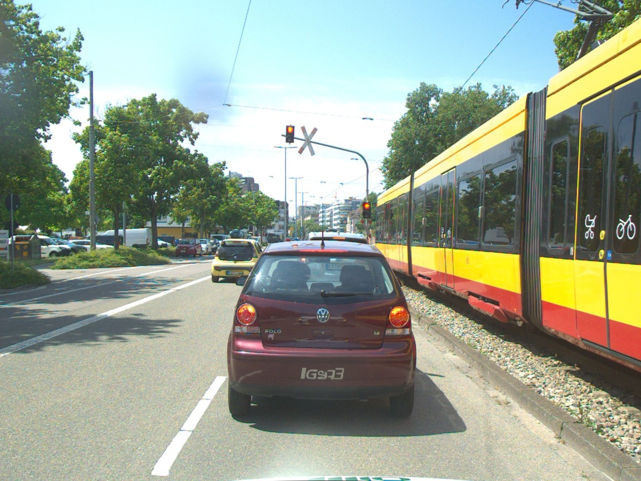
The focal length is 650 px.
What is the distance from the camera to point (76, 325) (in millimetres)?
10914

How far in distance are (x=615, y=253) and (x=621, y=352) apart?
0.87 metres

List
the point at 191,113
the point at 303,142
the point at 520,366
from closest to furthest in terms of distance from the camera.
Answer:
the point at 520,366 < the point at 303,142 < the point at 191,113

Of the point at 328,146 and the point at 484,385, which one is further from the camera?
the point at 328,146

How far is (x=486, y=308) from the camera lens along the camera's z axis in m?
10.6

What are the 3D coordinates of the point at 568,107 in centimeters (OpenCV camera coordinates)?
(281, -144, 731)

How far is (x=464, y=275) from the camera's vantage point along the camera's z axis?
12.3 m

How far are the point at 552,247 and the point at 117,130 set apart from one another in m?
37.5

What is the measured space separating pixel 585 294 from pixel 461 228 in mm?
6420

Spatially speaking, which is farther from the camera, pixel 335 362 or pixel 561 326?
pixel 561 326

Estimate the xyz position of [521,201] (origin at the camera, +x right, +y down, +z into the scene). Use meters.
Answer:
(2.79, -0.51, 8.98)

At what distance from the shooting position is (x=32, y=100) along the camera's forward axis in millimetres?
20575

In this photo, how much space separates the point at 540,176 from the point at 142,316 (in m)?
7.77

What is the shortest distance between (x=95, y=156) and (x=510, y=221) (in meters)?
35.7

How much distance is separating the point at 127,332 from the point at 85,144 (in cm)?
3296

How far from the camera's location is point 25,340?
934cm

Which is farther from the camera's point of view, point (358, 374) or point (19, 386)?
point (19, 386)

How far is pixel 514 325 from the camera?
1091cm

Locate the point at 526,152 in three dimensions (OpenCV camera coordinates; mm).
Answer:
(2834, -1155, 8867)

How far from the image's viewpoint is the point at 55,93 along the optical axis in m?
21.6

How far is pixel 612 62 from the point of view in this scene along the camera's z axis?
6217 millimetres

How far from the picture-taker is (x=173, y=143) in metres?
51.7

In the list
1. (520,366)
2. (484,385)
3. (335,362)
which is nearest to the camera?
(335,362)
